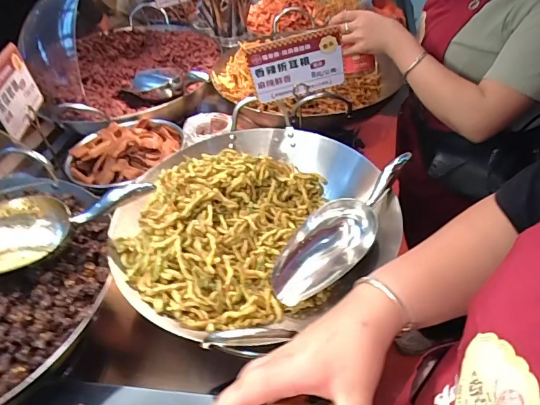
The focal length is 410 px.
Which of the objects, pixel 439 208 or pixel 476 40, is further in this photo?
pixel 439 208

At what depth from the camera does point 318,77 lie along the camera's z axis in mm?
598

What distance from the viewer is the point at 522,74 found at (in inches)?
20.41

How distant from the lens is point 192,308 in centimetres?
50.2

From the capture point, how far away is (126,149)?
665 mm

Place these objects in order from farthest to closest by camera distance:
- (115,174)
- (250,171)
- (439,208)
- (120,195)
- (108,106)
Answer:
1. (439,208)
2. (108,106)
3. (115,174)
4. (250,171)
5. (120,195)

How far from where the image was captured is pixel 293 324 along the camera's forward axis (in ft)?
1.71

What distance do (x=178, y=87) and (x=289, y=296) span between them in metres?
0.42

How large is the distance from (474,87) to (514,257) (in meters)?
0.38

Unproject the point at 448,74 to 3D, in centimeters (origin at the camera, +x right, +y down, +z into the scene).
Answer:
(26.1, -18.8, 58.2)

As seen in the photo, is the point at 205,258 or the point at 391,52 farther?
the point at 391,52

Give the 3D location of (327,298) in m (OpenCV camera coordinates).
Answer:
(0.075, 0.124, 0.534)

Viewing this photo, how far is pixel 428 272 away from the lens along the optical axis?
0.34 meters

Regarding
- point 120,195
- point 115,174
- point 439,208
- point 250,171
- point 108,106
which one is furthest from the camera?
point 439,208

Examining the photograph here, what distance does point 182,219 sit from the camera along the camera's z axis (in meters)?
0.55

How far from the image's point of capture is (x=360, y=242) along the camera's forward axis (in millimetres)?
558

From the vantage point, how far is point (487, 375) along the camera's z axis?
0.754 ft

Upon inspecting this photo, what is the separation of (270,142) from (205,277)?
0.26 meters

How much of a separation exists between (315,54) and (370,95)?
24.2cm

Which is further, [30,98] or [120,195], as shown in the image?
[30,98]

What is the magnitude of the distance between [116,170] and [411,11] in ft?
4.48

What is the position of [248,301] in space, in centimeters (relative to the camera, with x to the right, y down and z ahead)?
(-2.6, 12.3, 51.9)

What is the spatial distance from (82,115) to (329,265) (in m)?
0.48
